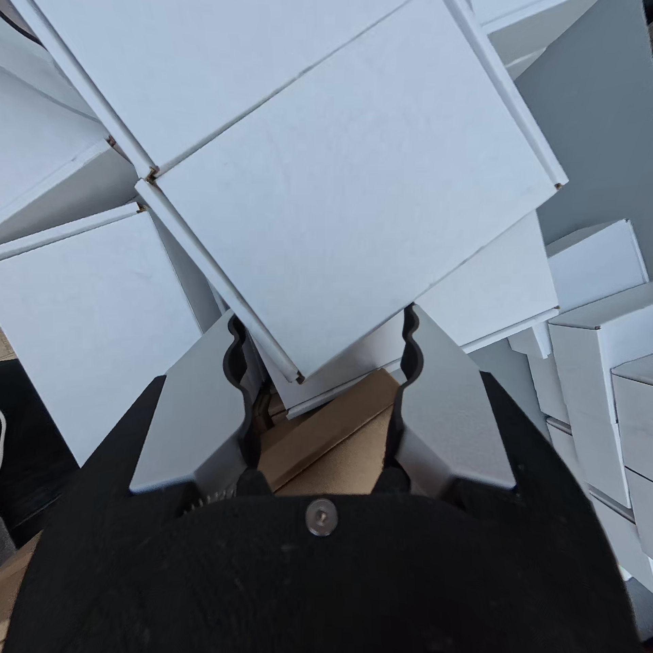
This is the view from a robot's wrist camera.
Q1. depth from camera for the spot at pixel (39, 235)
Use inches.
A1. It's about 6.2 in away.

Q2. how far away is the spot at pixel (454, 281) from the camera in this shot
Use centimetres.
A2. About 18.9 cm.

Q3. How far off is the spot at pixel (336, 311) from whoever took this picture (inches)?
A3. The spot at pixel (336, 311) sits about 4.8 in away.

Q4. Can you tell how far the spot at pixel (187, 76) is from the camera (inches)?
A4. Looks like 4.3 in.

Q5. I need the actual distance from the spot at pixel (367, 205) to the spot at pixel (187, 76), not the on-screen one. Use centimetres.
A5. Approximately 8.8 cm.

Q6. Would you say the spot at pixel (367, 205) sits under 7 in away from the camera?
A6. Yes.

